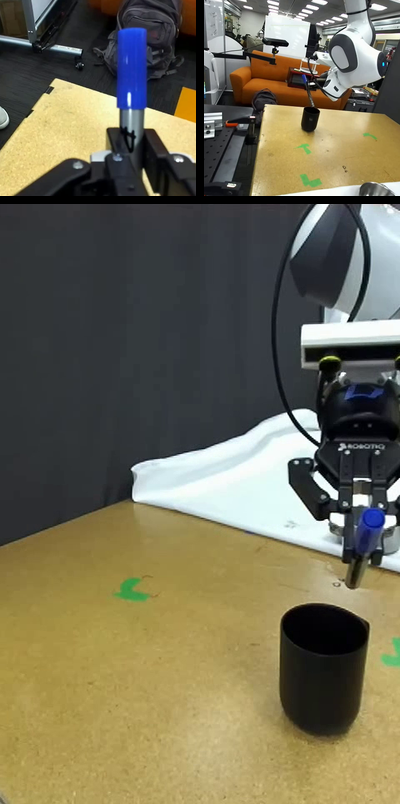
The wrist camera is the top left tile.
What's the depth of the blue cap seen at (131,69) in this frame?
16 cm.
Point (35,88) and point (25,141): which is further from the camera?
Point (35,88).
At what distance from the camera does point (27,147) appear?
41 cm.
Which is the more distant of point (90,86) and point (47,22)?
Point (47,22).
